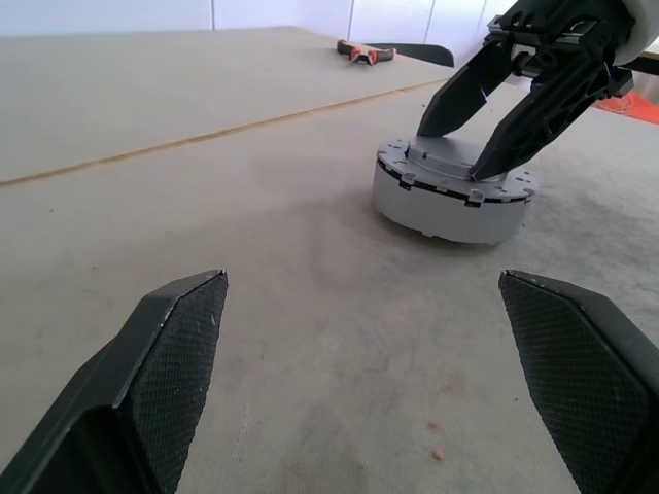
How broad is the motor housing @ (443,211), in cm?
8.9

